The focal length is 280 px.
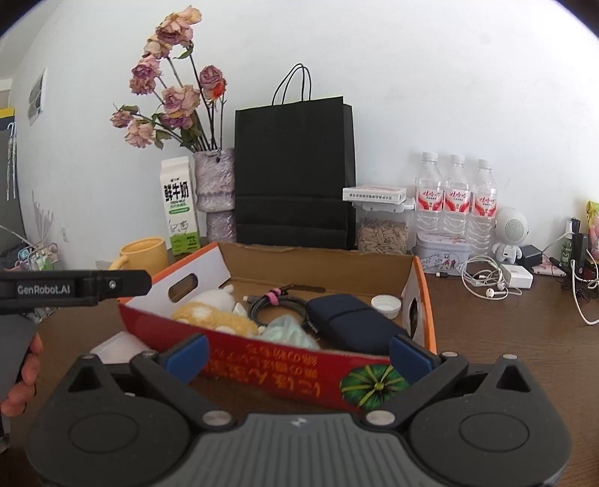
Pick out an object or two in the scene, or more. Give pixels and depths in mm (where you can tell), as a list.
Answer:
- white cap (385,305)
- seed jar (381,232): 509 mm
- tin (444,257): 466 mm
- pale green cloth (288,332): 237 mm
- plush toy (213,314): 278 mm

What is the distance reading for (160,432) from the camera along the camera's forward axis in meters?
0.046

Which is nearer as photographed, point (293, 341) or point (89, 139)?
point (293, 341)

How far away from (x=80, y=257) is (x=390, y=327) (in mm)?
1621

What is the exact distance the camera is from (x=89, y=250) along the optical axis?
44.34 inches

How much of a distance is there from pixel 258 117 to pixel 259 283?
35.1 cm

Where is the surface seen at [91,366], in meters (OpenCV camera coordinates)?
(-0.066, 0.030, 0.066)

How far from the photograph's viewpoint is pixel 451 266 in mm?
467

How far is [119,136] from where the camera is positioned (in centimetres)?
80.2

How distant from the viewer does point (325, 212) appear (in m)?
0.539

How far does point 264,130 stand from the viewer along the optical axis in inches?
20.84

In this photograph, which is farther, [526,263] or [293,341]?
[526,263]

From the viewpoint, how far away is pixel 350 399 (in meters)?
0.211

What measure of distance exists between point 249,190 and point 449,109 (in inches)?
18.99

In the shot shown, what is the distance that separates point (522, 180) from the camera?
0.455 meters

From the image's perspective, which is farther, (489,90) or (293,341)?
(489,90)

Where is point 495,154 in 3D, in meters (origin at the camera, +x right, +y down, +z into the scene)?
(0.430, -0.255, 0.461)

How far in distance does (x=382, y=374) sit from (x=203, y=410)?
0.535 ft
